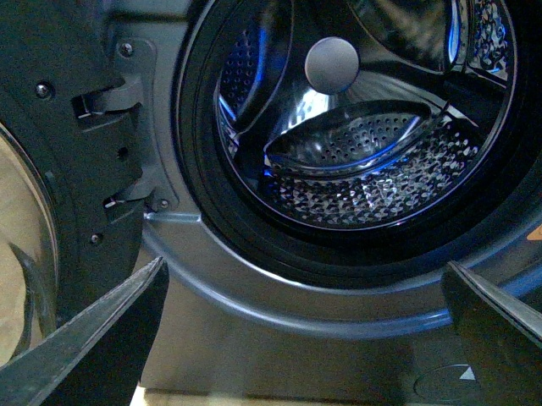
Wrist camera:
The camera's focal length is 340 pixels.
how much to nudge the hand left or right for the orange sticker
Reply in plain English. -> Seen from the wrist camera, the orange sticker is offset from the fingertips by 0.258 metres to the right.
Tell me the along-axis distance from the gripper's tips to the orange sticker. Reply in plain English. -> Along the gripper's pointing direction, the orange sticker lies ahead of the fingertips by 0.200 metres.
